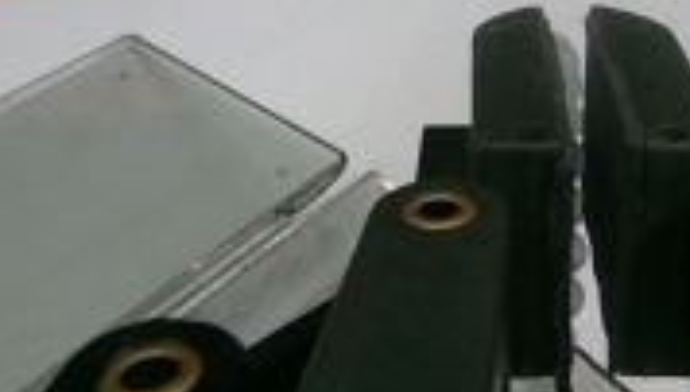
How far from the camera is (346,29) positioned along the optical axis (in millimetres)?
366

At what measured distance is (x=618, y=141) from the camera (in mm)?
86

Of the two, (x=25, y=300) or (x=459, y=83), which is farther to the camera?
(x=459, y=83)

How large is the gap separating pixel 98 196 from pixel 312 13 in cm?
12.0

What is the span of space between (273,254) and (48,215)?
0.089 metres

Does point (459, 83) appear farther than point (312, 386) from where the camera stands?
Yes

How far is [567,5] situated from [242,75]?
6.05 inches

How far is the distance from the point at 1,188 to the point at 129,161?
0.133 feet

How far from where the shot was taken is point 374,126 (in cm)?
33.7

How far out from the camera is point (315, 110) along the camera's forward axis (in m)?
0.339

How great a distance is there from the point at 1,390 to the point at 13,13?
0.159 metres

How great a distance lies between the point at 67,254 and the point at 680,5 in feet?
0.951

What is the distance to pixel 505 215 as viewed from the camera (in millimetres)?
76

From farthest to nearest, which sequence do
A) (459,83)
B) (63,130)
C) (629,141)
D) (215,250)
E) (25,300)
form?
(459,83), (63,130), (25,300), (215,250), (629,141)

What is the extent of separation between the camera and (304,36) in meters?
0.361

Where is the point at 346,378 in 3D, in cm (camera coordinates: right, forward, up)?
(0.0, 6.1, -1.3)

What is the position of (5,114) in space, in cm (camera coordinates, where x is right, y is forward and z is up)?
(-11.8, 32.7, 3.0)

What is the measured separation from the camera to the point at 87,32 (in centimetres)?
35.3

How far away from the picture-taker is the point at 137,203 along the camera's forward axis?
0.309 m

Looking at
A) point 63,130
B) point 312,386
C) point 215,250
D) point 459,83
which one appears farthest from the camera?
point 459,83

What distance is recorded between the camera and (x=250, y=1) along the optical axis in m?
0.371

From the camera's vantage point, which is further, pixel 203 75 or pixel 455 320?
pixel 203 75

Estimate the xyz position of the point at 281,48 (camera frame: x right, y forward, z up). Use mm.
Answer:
(-25, 357, 62)
